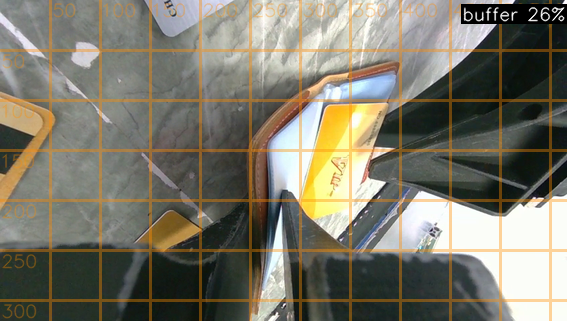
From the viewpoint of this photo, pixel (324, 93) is 6.0 inches away.
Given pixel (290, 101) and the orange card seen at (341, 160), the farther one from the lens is the orange card seen at (341, 160).
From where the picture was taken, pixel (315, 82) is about 6.1 inches away.
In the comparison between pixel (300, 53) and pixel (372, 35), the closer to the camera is pixel (300, 53).
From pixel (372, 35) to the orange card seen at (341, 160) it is 3.0 inches.
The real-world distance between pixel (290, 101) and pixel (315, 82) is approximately 1.0 inches.
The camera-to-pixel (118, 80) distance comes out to 3.5 inches.
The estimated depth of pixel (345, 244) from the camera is 12.6 inches.
